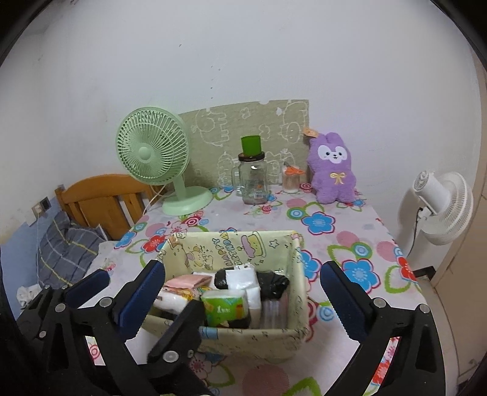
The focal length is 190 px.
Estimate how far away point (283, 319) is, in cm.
21.9
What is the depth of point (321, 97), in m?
0.472
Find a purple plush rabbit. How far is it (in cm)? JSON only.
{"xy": [334, 180], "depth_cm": 46.1}
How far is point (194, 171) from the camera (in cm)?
66.4
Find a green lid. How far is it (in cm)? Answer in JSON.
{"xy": [251, 143], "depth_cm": 46.1}
